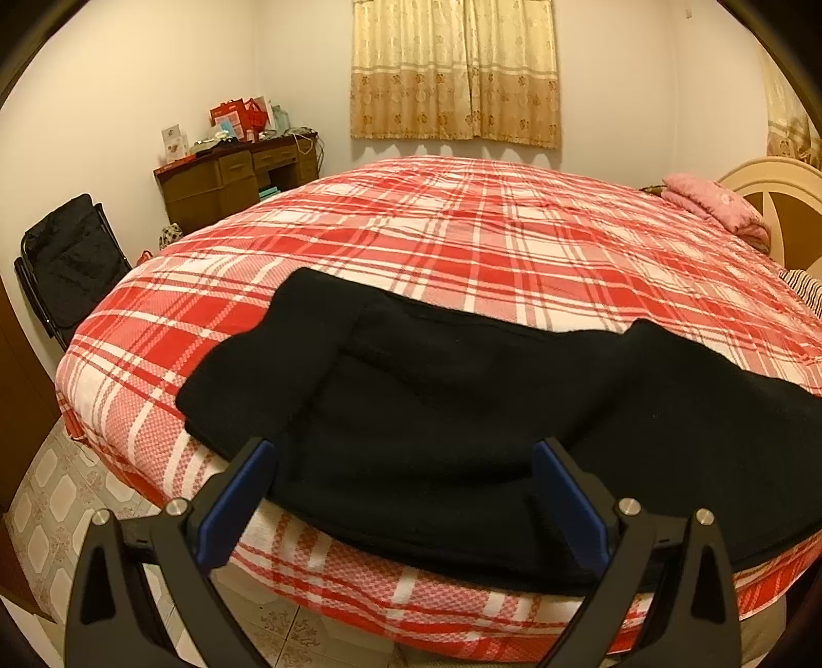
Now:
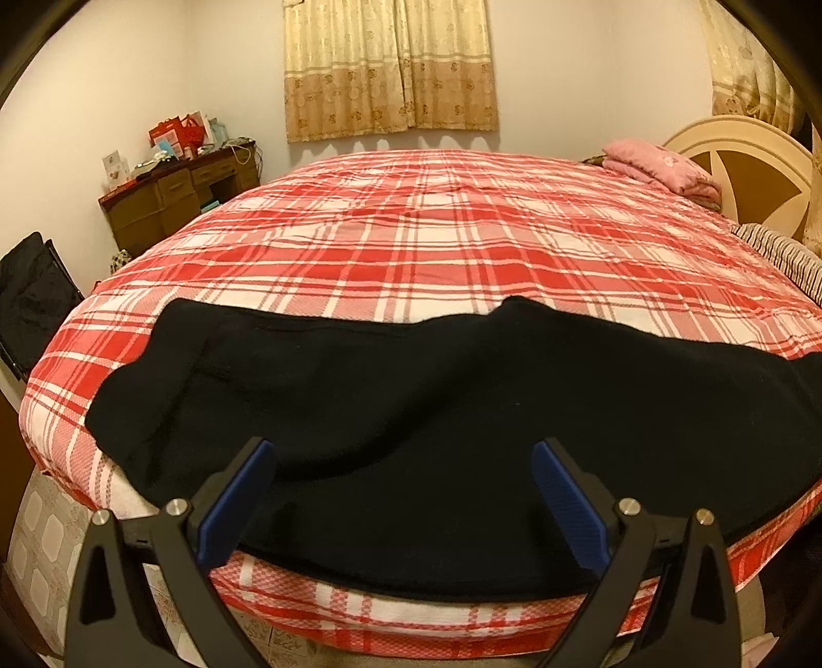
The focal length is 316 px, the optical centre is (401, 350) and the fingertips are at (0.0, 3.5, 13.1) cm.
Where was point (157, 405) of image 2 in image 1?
[296, 388]
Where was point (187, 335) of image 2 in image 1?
[329, 309]
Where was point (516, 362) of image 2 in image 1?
[657, 380]
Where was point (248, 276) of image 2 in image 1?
[367, 259]
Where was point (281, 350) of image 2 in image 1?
[446, 342]
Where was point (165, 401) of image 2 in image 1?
[305, 383]
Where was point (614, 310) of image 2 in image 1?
[705, 343]
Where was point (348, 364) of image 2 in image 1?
[519, 365]
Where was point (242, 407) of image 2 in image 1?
[412, 400]
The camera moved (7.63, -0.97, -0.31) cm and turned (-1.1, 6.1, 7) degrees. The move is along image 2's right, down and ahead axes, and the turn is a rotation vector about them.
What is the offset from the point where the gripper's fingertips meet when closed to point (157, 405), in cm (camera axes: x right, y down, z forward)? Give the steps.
Same point in image 1: (296, 388)
Lens distortion: too large to triangulate
Estimated depth ≈ 13.9 cm
Right of the camera ≈ -14.0 cm
Down from the camera ≈ 3.2 cm
From the fingertips = (right, down, depth) - fingertips = (-14.0, 3.2, 13.9) - (0.0, 3.5, 13.1) = (-14.0, -0.3, 0.8) cm
Between the fingers? no
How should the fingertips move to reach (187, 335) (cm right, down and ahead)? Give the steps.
Same point in image 1: (329, 309)
Lens distortion: too large to triangulate
Estimated depth ≈ 17.1 cm
Right of the camera ≈ -14.0 cm
Down from the camera ≈ -1.0 cm
From the fingertips = (right, down, depth) - fingertips = (-14.0, -1.0, 17.1) - (0.0, 3.5, 13.1) = (-14.0, -4.5, 4.0) cm
Between the fingers? no
